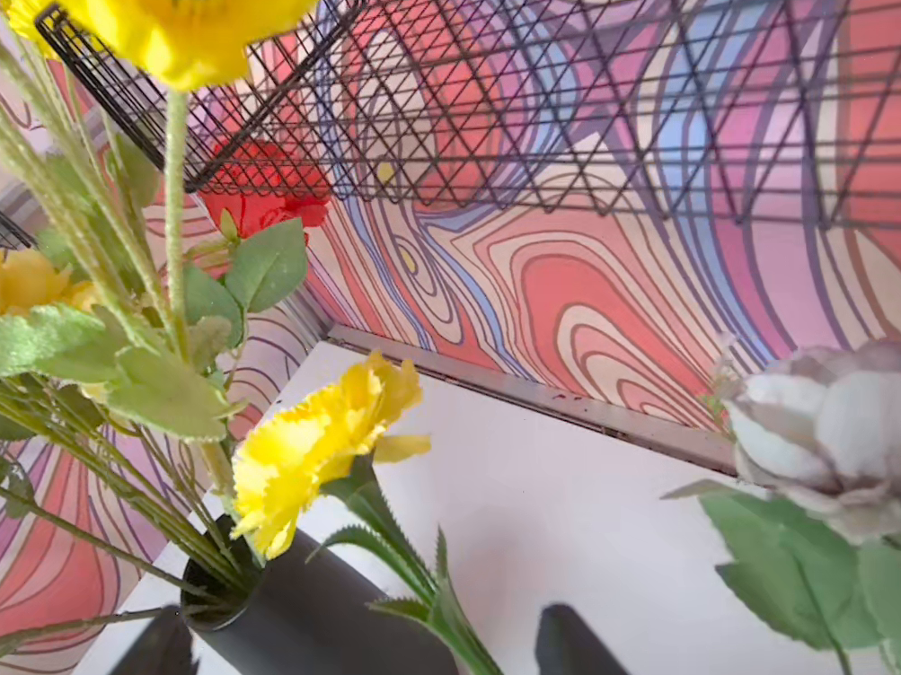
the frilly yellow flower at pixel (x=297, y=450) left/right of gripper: Left.
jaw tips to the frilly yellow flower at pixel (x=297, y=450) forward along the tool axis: 7.5 cm.
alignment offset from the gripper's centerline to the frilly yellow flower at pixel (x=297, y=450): Left 2.0 cm, down 2.8 cm.
